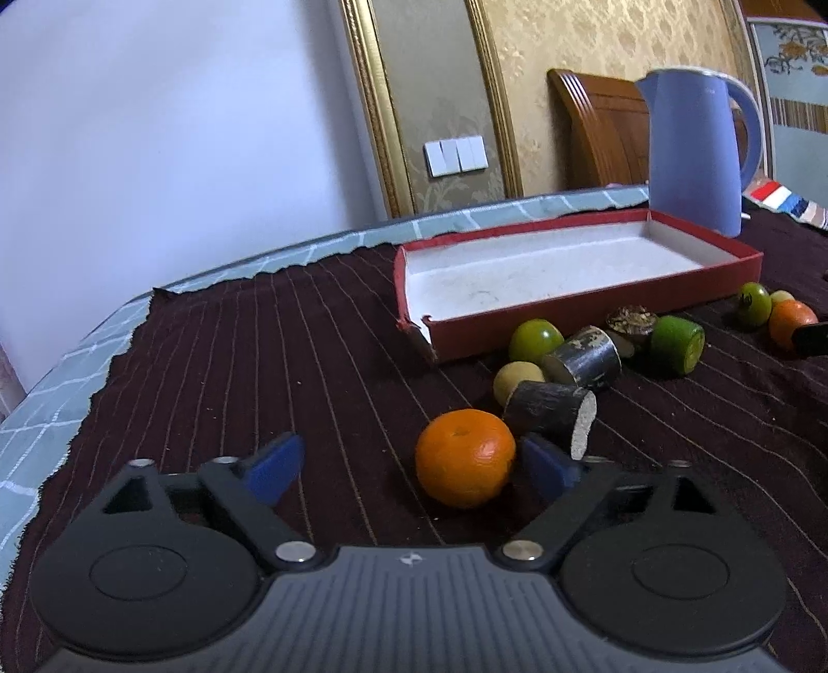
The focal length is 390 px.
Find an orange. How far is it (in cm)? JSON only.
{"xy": [464, 454], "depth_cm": 14.5}
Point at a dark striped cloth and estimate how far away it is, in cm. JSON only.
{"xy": [228, 365], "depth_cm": 31.6}
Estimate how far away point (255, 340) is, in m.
0.351
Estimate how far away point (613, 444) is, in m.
0.161
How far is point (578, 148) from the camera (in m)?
1.035
